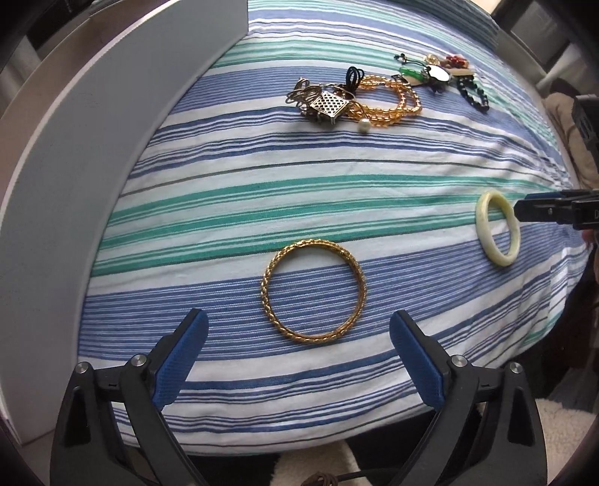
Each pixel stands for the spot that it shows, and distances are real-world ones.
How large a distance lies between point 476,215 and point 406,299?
0.374ft

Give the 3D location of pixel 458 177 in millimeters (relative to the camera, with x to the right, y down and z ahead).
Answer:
(152, -66, 173)

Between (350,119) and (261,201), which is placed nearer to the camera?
(261,201)

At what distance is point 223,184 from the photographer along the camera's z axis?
0.494 feet

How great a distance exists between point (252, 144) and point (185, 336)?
13.8 centimetres

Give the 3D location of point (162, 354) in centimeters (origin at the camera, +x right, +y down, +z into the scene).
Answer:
(-5.1, 4.1, 7.0)

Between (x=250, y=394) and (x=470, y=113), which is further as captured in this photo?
(x=470, y=113)

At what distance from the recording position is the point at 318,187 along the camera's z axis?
156mm

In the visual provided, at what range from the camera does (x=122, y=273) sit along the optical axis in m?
0.132

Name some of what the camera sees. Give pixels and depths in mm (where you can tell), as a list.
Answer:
- grey board (94, 168)
- striped bedsheet (232, 180): 152 mm
- mesh charm (322, 101)
- gold bangle (313, 291)

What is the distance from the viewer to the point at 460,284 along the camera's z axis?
0.501 feet

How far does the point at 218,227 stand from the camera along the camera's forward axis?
0.145 meters

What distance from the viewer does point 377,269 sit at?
0.490 feet

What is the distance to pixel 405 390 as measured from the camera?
133 millimetres

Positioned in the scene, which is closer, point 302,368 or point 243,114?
point 302,368

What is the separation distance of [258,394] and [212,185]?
0.145 meters

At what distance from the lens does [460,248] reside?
15.9 cm

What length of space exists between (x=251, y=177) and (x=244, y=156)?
0.060 feet
